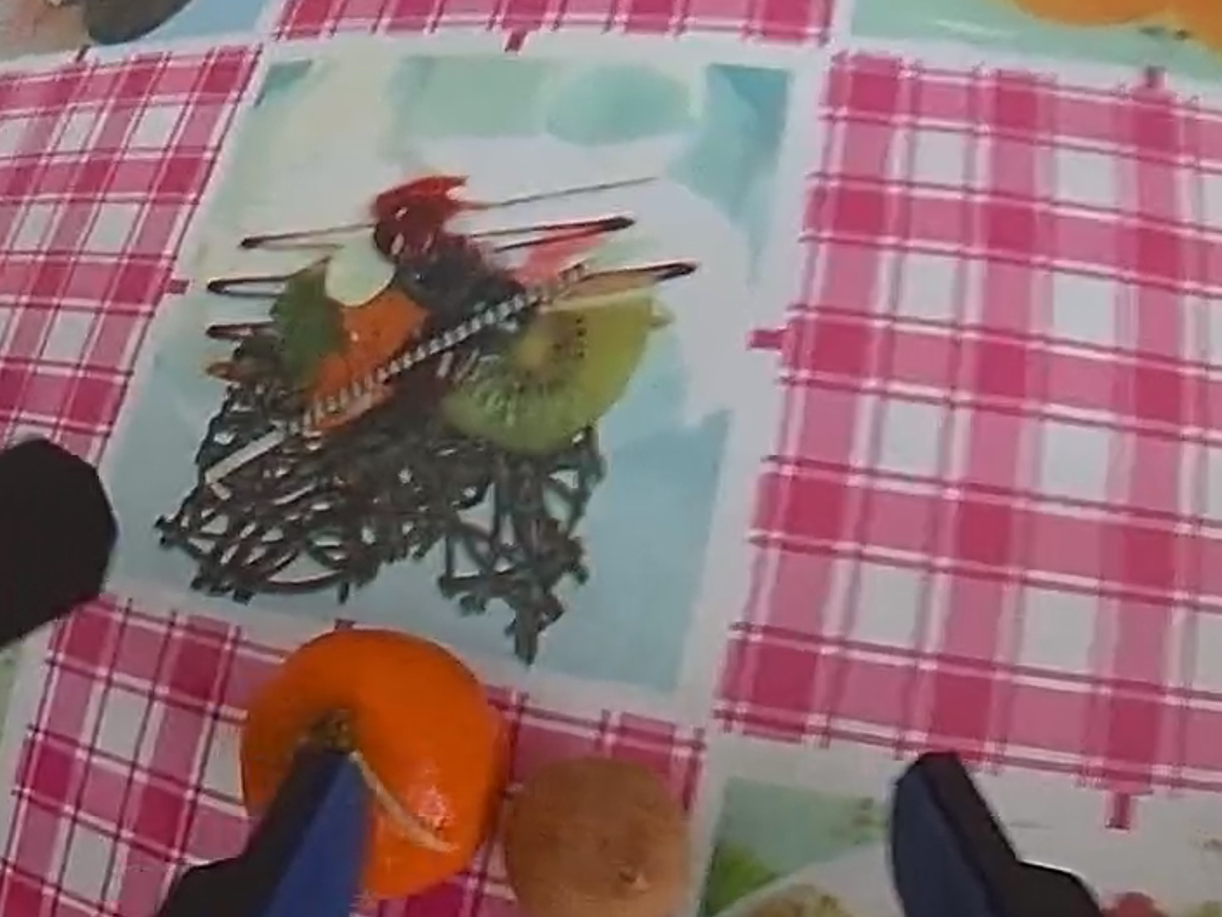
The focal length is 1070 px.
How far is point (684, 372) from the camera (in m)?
0.172
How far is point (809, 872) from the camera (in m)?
0.143
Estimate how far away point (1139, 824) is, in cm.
13.5
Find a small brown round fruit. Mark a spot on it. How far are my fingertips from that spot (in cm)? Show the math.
Where the fingertips would meet: pixel (627, 778), depth: about 12.9 cm
Small brown round fruit: pixel (594, 832), depth: about 13.1 cm
Forward = object depth - fingertip depth = 13.1 - 12.9 = 0.2 cm
Right of the fingertips: about -0.4 cm
Down from the fingertips: about 0.8 cm
Straight-line distance = sqrt(forward^2 + right^2 + down^2) = sqrt(0.2^2 + (-0.4)^2 + 0.8^2) = 0.9 cm
